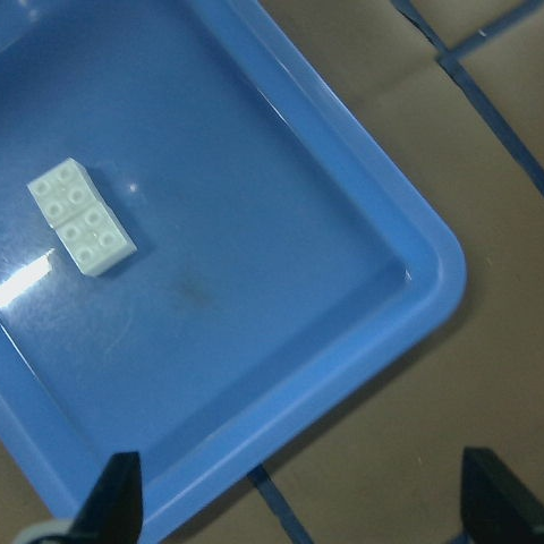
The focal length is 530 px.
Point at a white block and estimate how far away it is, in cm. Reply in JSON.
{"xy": [96, 243], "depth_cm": 31.0}
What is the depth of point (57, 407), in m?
0.319
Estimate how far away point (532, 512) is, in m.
0.111
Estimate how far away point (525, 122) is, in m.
0.317
